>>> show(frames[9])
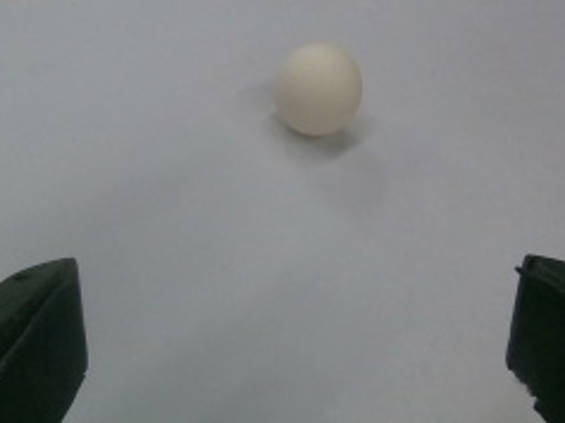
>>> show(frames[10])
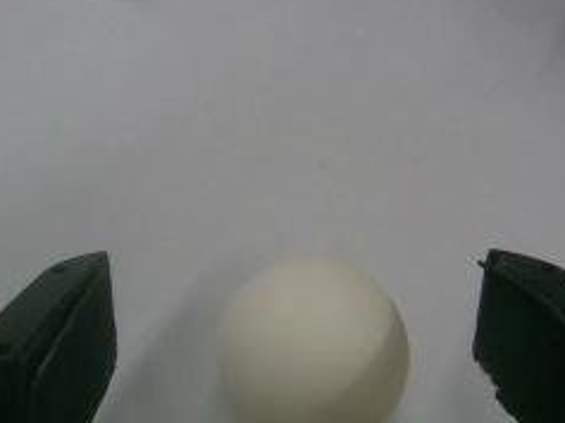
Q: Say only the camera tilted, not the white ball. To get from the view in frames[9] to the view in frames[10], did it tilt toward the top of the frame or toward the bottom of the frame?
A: Toward the top of the frame
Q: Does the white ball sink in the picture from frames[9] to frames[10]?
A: Yes
